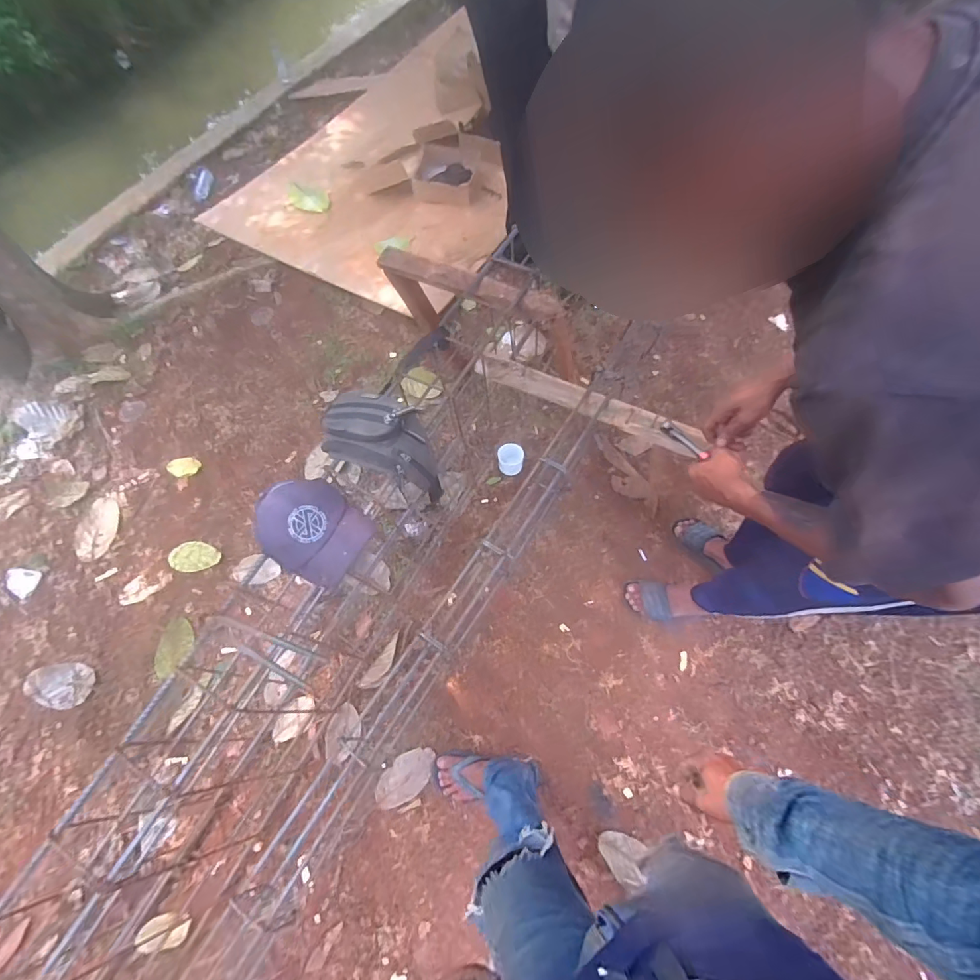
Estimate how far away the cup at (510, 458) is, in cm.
144.2
